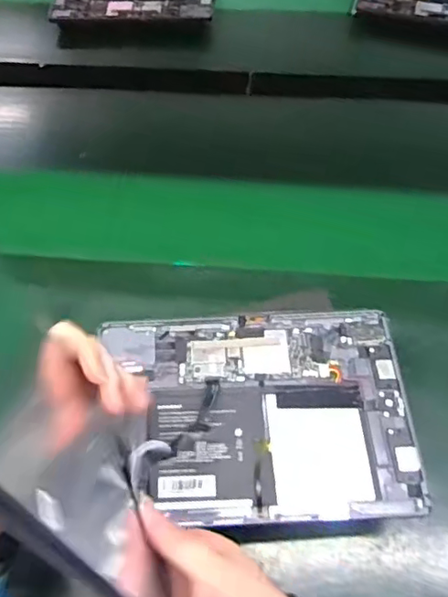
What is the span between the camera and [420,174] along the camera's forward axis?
862 mm

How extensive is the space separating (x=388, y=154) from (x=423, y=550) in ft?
1.95

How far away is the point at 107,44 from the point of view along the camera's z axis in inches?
34.64

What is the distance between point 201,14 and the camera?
0.82 metres

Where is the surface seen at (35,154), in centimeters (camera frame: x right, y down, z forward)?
(-42.6, -32.6, 120.4)

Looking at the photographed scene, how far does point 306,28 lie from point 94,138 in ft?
1.68

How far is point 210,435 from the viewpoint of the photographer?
0.46 metres

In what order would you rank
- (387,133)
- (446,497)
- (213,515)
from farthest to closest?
(387,133) → (446,497) → (213,515)

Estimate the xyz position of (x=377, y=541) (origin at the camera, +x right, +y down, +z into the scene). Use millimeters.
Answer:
(125, 199, 493)

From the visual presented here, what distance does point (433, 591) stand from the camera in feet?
1.57

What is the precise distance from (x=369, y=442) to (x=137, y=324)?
0.709 feet

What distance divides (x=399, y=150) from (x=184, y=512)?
2.179 feet

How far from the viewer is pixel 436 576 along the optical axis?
0.48 m

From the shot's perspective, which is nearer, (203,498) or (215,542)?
(215,542)

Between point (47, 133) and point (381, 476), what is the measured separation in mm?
1022

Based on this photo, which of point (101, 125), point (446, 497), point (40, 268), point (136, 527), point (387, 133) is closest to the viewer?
point (136, 527)

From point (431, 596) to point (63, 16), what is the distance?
0.86m

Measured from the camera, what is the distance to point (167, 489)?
0.44 metres

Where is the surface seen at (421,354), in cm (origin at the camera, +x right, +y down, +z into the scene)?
(19.9, 5.4, 58.7)

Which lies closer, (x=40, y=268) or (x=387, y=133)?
(x=40, y=268)

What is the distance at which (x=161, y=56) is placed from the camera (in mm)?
914

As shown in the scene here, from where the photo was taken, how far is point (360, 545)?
491 mm

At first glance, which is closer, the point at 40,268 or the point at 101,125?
the point at 40,268
